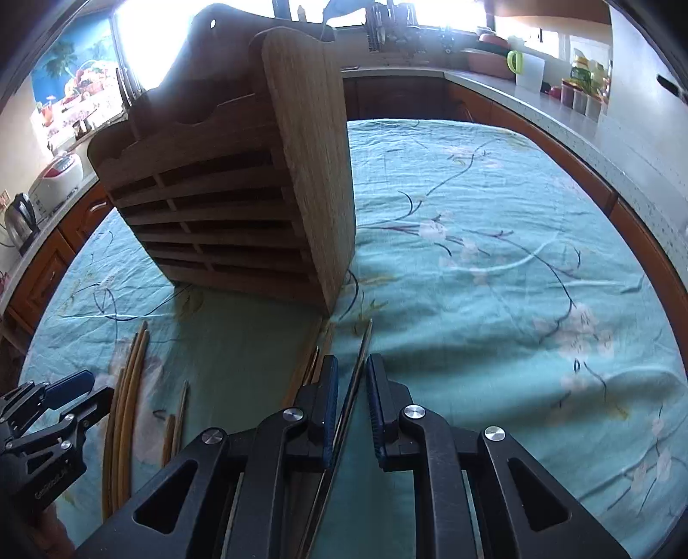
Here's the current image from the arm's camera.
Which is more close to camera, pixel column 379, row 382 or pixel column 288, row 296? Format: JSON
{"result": "pixel column 379, row 382"}
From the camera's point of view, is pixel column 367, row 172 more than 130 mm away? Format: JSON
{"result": true}
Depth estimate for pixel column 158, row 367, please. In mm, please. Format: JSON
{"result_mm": 135}
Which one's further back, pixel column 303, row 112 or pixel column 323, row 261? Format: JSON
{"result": "pixel column 323, row 261"}
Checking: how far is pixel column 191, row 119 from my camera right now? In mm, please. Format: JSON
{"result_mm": 70}
